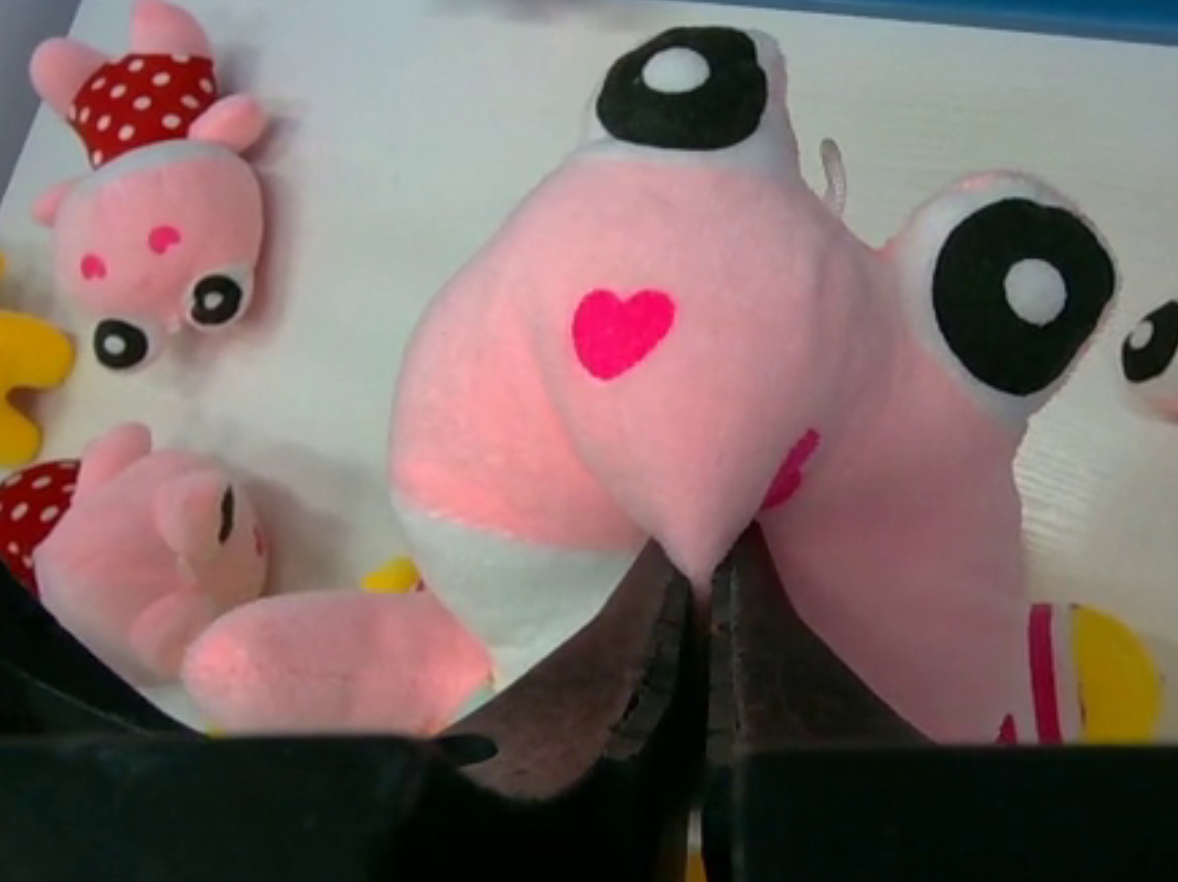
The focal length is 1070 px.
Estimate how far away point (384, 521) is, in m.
0.504
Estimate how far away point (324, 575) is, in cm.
51.5
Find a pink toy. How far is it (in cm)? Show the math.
Position in the image: (160, 230)
Edges: (45, 225), (262, 129)
Span in pixels = sqrt((262 - 45)^2 + (225 - 129)^2) = 237 px
Real span: about 12.1 cm
Distance = focal length * real span / span in pixels = 1070 * 12.1 / 237 = 54.6 cm
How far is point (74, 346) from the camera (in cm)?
65.8
